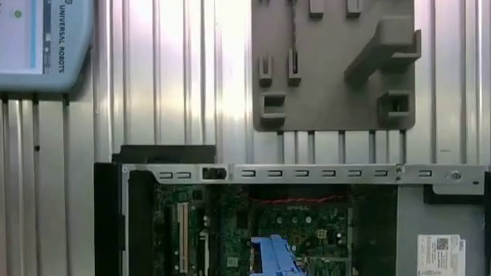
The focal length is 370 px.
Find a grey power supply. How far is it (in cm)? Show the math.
Location: (439, 260)
Edge pixels: (396, 263), (485, 264)
Apparent span = √((485 − 396)² + (264 − 263)²) = 89 px
Physical span ≈ 7.9 cm
Distance = focal length × physical span ÷ apparent span = 370 × 7.9 ÷ 89 = 32.8 cm
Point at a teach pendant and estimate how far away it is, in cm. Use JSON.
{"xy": [18, 19], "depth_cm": 44.6}
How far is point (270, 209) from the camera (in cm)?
46.5
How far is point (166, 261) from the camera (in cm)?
46.4
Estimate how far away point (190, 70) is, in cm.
48.1
